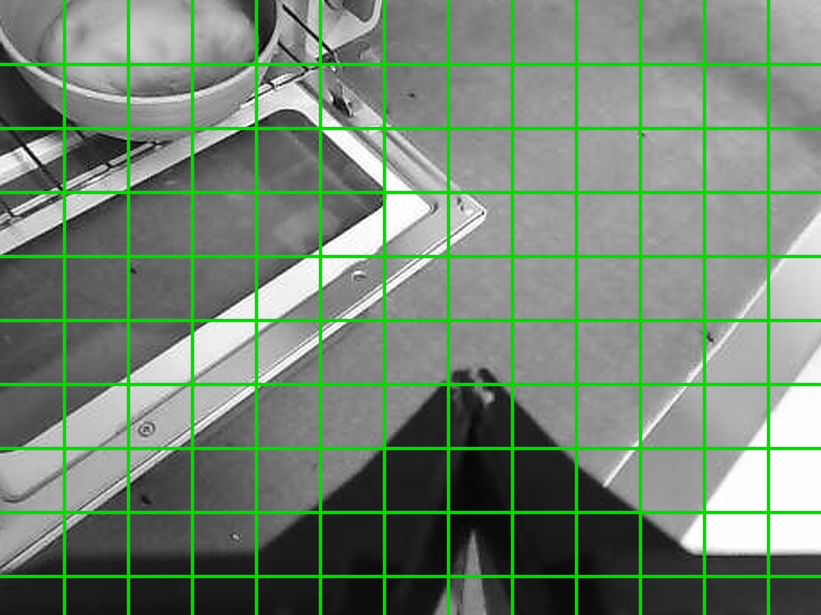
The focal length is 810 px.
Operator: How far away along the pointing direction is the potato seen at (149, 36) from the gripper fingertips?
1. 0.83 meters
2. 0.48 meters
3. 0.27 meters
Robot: 3
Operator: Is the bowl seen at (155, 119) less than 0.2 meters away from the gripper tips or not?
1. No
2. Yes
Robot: 1
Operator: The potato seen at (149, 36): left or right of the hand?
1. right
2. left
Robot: 2
